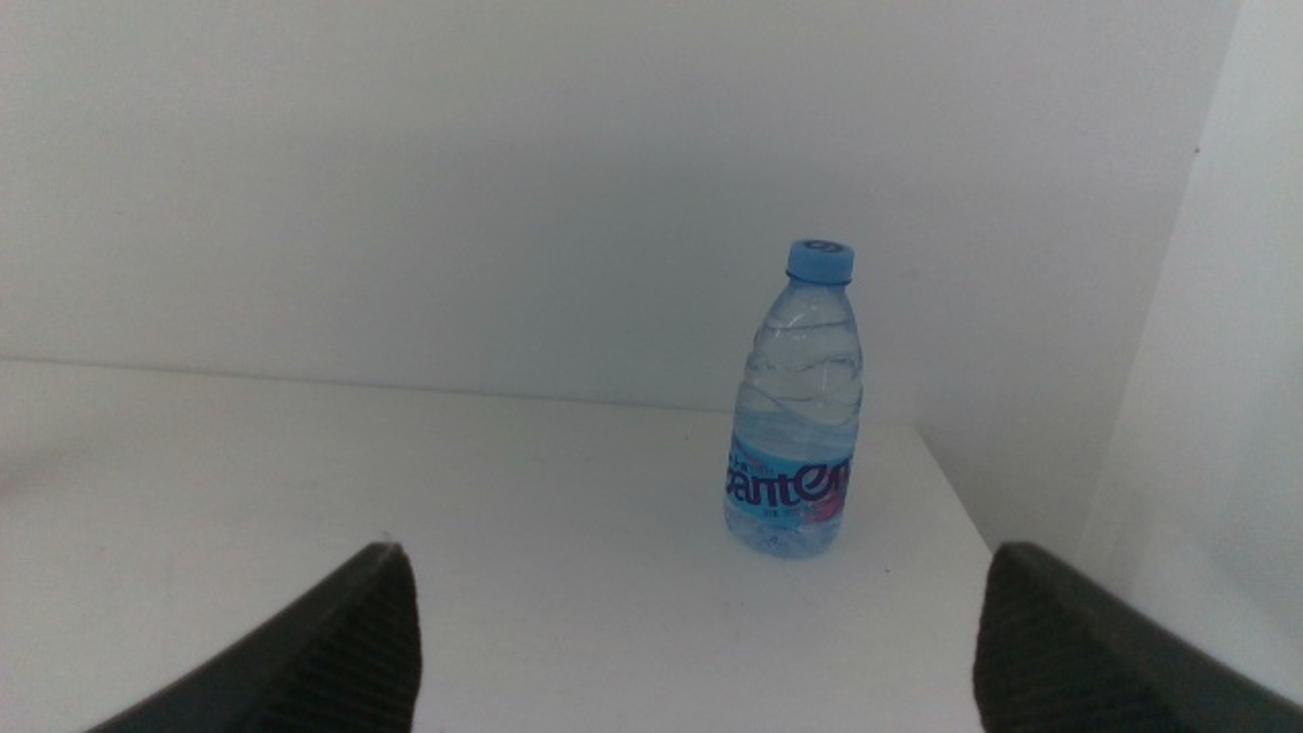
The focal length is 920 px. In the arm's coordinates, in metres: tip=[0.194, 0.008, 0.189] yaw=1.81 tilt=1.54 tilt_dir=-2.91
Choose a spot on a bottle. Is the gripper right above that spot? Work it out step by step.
Bottle: pixel (803, 389)
Where the gripper would land: below the picture
Gap right in the picture ~ 0.077 m
Gap up in the picture ~ 0.308 m
Picture right, in the arm's axes = (cos(yaw), sin(yaw)) = (cos(1.81), sin(1.81)) = (-0.237, 0.972)
Picture up, in the arm's axes = (-sin(yaw), cos(yaw)) = (-0.972, -0.237)
Move = gap right * picture right + gap up * picture up = 0.077 * (-0.237, 0.972) + 0.308 * (-0.972, -0.237) = (-0.318, 0.002) m
Target = tip + move = (0.194, 0.008) + (-0.318, 0.002) = (-0.124, 0.010) m
Distance to move = sqrt((-0.318)**2 + 0.002**2) = 0.318 m
Lined up (within 0.02 m)? 0.318 >= 0.02, so no
